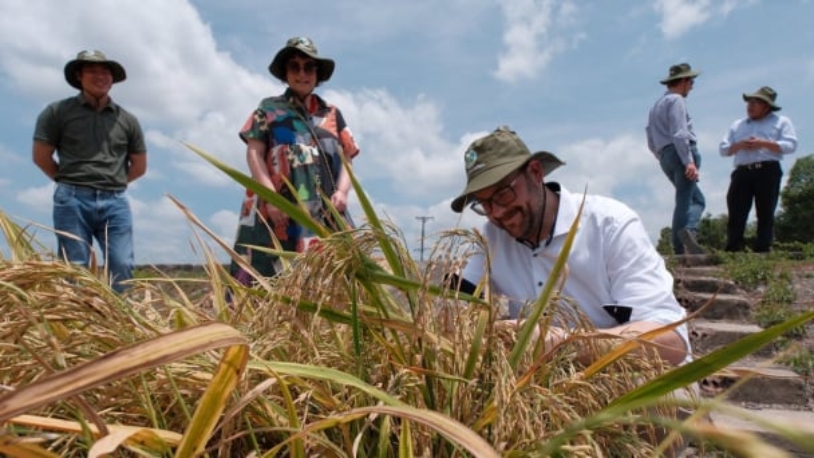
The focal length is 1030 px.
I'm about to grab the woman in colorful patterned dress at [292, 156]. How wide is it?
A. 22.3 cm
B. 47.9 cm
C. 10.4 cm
B.
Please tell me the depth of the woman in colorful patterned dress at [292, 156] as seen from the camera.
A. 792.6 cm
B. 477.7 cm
B.
